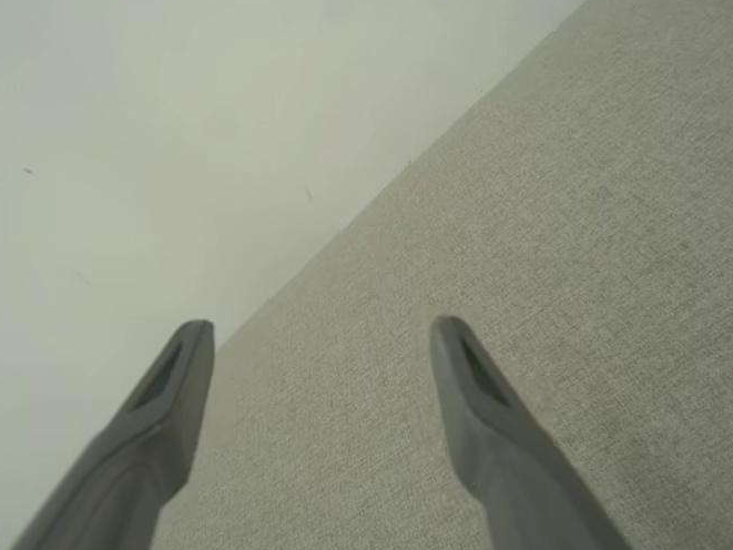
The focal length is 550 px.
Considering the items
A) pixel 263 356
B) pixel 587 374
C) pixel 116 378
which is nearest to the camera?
pixel 587 374

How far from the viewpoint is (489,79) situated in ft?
1.993

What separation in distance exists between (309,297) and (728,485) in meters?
0.311

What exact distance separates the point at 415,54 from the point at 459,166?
0.264 meters

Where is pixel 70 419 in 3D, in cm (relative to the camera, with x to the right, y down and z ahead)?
(-44.4, 21.6, 78.0)

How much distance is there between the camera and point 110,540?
6.5cm

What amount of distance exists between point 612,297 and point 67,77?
585mm

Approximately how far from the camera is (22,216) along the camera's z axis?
633mm

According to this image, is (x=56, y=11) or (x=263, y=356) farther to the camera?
(x=56, y=11)

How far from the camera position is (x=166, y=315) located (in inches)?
27.87

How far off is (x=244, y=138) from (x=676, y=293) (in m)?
0.512

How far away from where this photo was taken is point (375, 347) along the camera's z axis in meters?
0.300

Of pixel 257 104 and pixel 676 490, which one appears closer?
pixel 676 490

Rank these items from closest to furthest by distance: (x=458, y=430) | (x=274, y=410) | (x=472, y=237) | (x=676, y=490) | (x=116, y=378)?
(x=458, y=430) < (x=676, y=490) < (x=472, y=237) < (x=274, y=410) < (x=116, y=378)

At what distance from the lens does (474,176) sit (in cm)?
35.1

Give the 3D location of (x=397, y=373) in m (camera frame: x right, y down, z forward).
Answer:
(0.016, 0.049, 0.272)

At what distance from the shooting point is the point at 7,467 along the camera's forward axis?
81.2 cm

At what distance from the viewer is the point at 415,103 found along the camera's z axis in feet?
2.013

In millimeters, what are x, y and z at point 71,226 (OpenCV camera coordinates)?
(-355, -59, 644)

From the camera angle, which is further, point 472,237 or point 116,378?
point 116,378

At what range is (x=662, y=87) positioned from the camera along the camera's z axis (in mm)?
270

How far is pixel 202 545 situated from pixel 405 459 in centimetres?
15.1

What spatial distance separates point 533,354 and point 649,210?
0.243 feet
